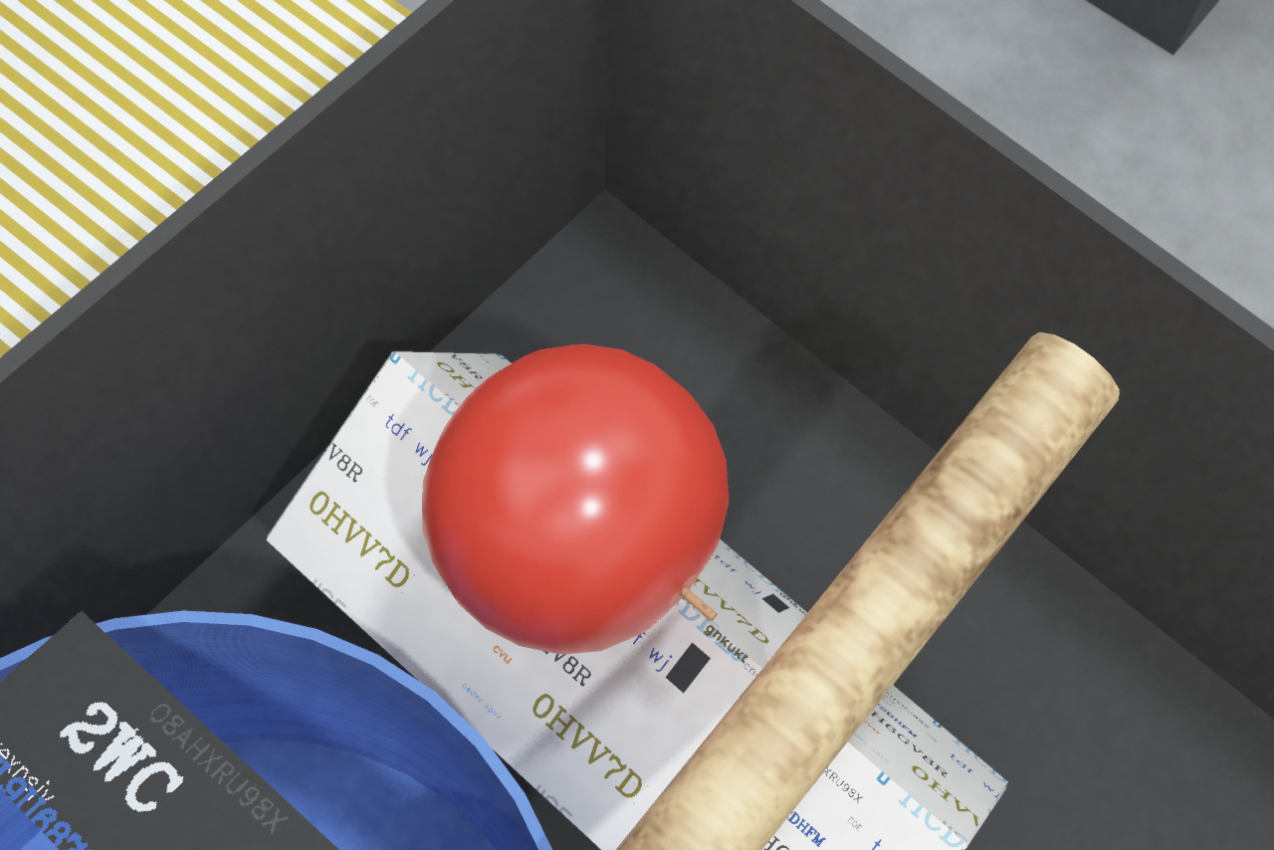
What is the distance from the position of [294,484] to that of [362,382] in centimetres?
4.2

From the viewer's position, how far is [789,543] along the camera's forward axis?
583 millimetres

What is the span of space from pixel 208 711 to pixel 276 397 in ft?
0.32

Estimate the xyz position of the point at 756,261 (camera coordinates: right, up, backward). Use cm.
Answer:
(4.1, 5.5, -59.2)

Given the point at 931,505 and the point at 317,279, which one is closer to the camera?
the point at 931,505

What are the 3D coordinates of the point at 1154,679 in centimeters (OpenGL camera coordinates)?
(16.7, -8.2, -56.7)

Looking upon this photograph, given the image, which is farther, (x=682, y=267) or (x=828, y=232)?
(x=682, y=267)

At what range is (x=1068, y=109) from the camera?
1.77 metres

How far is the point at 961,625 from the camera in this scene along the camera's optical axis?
0.57 metres

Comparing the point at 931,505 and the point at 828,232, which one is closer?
the point at 931,505

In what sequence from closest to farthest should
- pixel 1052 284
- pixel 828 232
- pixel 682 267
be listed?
pixel 1052 284 → pixel 828 232 → pixel 682 267

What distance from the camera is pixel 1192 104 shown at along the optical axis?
1.77 metres

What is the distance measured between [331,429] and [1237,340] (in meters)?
0.29

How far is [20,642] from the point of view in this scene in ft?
1.68

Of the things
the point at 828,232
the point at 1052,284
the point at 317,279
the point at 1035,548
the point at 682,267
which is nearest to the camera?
the point at 1052,284

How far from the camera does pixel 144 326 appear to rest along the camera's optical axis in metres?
0.45

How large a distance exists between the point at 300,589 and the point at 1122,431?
264 millimetres

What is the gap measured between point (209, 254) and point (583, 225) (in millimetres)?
202

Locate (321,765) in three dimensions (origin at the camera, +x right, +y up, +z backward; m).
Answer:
(-0.098, -0.106, -0.545)

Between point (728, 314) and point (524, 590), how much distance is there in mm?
230

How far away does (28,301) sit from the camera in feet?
2.02

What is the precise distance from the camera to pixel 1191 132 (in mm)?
1761

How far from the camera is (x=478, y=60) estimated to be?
0.50m
